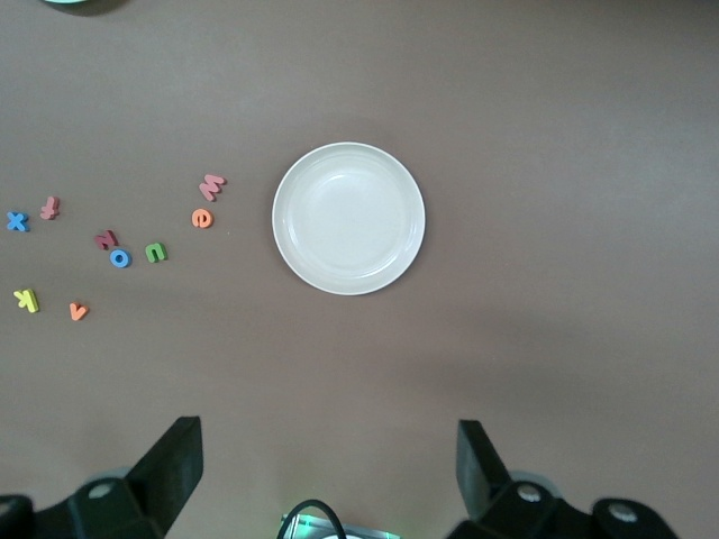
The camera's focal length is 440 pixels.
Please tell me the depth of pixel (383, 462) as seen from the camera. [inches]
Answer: 26.2 inches
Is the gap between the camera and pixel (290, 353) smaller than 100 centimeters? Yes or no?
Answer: yes
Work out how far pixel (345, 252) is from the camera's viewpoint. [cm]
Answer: 59.6 centimeters
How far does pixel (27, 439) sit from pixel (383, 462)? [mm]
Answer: 559 millimeters
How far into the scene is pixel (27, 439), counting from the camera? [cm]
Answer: 67.5 centimeters
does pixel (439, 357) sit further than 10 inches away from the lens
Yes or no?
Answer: yes
